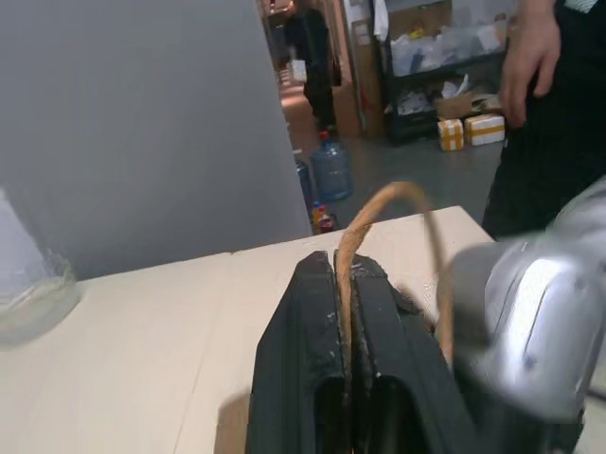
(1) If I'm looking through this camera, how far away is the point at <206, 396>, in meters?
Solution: 0.379 meters
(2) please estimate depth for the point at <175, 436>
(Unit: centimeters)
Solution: 34.5 centimeters
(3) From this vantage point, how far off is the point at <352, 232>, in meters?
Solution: 0.099 meters
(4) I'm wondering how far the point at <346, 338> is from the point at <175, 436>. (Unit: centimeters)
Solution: 35.5 centimeters
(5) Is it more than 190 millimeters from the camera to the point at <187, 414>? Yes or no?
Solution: yes
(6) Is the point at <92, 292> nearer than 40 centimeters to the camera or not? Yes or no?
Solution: no
